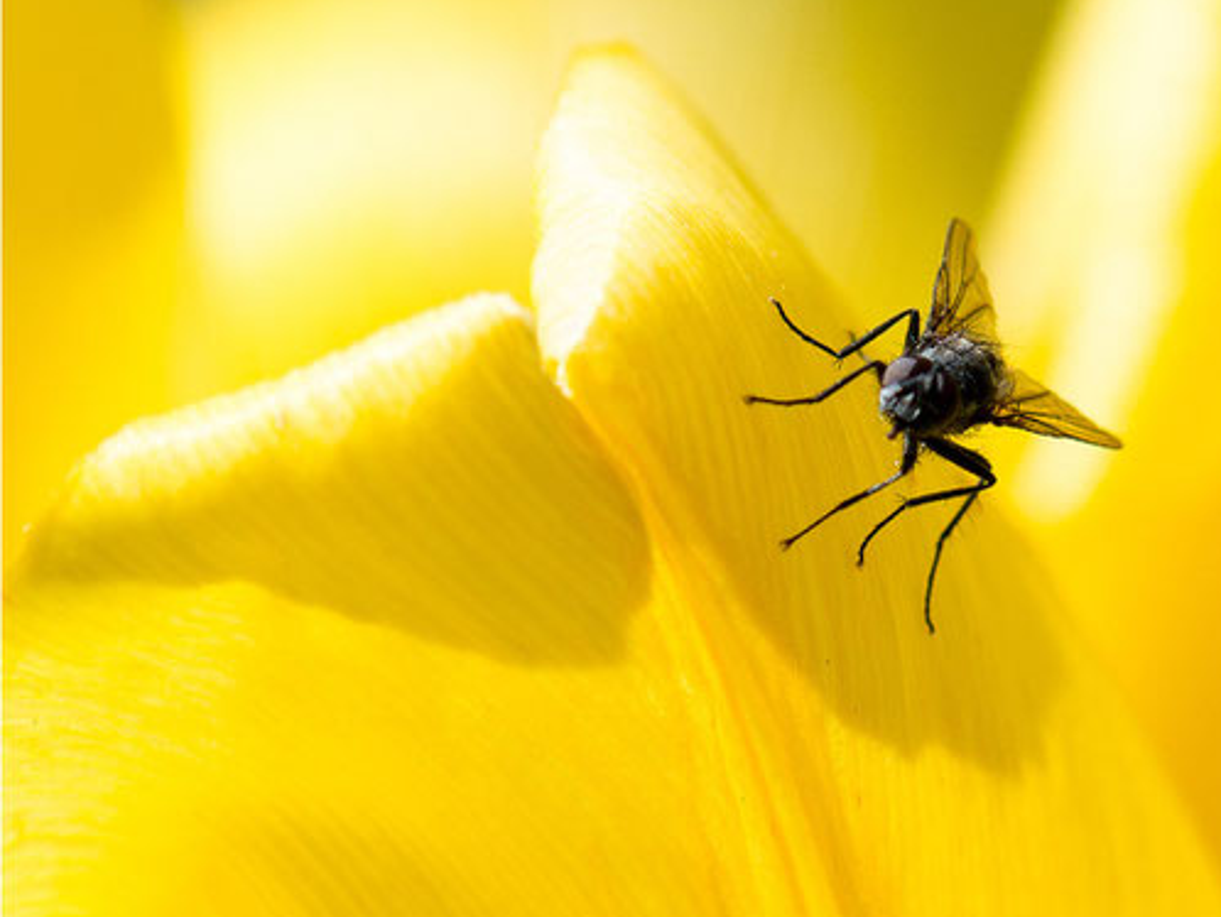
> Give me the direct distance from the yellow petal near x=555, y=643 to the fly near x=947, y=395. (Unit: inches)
around 0.7 in
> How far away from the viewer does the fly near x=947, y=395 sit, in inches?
around 3.7 in
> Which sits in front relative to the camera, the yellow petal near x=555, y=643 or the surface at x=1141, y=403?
the yellow petal near x=555, y=643
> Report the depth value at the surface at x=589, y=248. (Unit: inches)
around 3.1 in
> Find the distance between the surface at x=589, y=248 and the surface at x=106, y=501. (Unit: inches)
around 0.6 in
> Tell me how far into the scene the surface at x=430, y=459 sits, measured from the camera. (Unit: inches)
around 3.2 in
